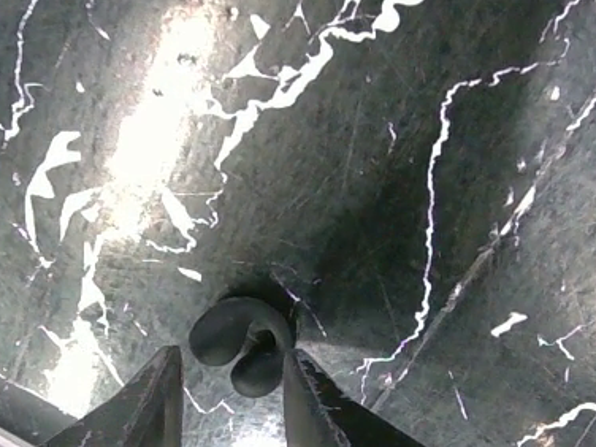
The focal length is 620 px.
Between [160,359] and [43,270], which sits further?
[43,270]

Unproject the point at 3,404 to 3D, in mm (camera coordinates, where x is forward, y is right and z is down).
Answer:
(195, -99, 61)

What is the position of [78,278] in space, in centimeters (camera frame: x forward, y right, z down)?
(16.5, -6.0, 1.5)

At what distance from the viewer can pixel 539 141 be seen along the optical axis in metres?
0.135

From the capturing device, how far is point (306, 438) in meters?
0.100

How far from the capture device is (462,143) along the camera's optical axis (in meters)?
0.138

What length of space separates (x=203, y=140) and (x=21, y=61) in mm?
49

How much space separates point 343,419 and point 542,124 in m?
0.076

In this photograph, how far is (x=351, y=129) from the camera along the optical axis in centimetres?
14.1

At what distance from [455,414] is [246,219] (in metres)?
0.072

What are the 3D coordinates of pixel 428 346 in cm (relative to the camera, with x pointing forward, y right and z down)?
(15.3, 3.2, 3.0)

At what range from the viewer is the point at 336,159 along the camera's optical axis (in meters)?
0.143

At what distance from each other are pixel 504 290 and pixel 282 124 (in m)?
0.063

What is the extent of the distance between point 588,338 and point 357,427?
7.7 cm

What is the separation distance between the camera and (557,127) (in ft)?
0.438

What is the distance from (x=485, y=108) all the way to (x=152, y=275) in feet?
0.292

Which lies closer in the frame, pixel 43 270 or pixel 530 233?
pixel 530 233

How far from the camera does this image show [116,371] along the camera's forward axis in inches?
6.83

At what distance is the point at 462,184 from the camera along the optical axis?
14.0cm

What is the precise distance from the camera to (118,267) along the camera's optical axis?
0.532 ft

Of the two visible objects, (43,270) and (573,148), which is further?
(43,270)
